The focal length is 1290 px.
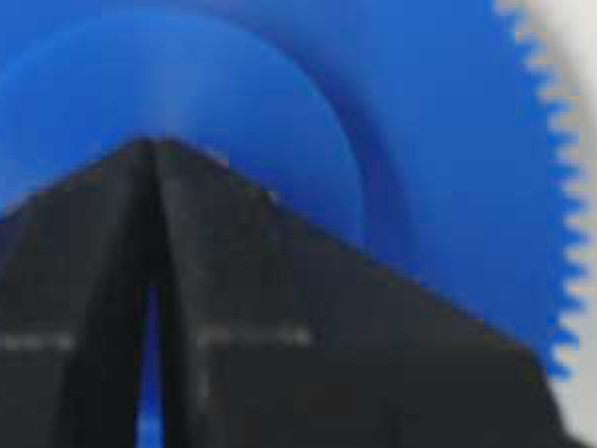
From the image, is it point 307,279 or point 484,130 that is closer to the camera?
point 307,279

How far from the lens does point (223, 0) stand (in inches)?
6.96

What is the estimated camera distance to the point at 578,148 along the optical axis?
20.2cm

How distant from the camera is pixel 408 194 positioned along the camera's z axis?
0.181 metres

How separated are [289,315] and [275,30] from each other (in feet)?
0.301

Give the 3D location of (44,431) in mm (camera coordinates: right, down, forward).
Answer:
(-15, 12, 74)

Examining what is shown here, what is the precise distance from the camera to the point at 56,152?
168 millimetres

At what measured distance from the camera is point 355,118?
0.179m

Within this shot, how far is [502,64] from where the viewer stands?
7.21 inches

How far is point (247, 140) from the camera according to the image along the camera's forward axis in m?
0.171

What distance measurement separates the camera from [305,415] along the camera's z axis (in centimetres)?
7.9

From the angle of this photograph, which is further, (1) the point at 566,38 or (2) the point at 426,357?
(1) the point at 566,38

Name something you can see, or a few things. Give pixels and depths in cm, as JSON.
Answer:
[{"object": "small gear", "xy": [146, 50], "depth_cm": 16.9}]

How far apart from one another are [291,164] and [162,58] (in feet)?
0.072

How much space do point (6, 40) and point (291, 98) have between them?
0.130 feet

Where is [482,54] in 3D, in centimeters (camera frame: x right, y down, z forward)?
(2.6, -2.4, 18.3)

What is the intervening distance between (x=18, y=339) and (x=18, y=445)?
0.014 metres

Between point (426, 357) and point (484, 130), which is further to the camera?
point (484, 130)
